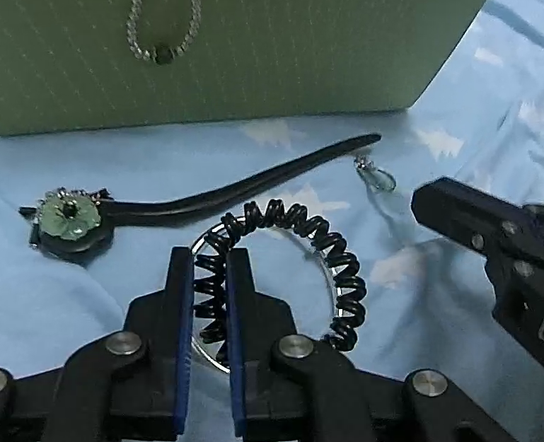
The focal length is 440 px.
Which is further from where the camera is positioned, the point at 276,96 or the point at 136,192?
the point at 276,96

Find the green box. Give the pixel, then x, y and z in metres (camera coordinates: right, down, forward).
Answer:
[284,23], at (0.006, -0.079, 0.162)

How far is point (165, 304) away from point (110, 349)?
0.020m

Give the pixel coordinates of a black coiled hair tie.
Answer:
(325,242)

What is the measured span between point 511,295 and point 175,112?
151 millimetres

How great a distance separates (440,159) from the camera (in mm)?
244

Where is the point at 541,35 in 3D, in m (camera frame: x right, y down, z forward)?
(0.356, -0.214, 0.442)

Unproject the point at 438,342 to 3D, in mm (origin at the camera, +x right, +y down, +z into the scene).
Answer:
(70, 52, 169)

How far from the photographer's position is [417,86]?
0.784ft

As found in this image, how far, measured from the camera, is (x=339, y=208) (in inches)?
7.69

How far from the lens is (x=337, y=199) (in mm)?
199

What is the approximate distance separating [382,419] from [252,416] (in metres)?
0.023

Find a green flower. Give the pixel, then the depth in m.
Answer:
(71, 218), 0.141 m

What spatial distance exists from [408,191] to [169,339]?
0.168m

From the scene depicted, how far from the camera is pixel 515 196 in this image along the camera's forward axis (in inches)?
9.54

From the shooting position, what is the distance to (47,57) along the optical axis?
0.430ft

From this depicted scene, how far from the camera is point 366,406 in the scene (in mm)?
67

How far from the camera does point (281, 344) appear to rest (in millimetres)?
84

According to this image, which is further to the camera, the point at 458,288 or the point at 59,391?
the point at 458,288

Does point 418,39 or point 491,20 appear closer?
point 418,39
